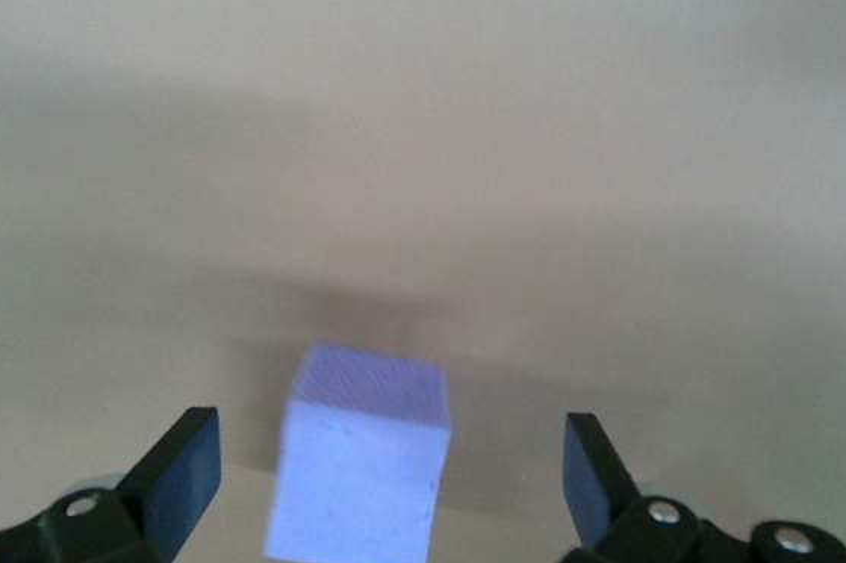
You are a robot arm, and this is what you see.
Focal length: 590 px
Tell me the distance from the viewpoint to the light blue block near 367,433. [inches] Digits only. 7.4
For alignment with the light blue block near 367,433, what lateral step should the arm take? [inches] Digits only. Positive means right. -0.4
